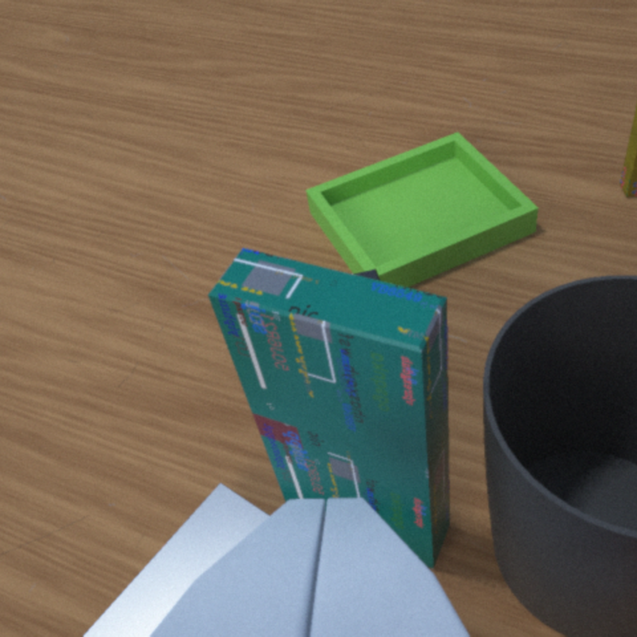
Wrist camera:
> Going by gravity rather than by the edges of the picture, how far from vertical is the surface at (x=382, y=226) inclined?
about 90 deg
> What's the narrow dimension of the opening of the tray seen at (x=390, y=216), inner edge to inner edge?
about 6.0 centimeters
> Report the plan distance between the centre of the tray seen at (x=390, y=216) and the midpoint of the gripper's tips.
about 19.4 centimeters
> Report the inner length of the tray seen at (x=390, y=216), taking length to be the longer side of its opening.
about 7.6 centimeters
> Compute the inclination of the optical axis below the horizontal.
about 48 deg
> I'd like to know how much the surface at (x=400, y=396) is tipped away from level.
about 90 deg
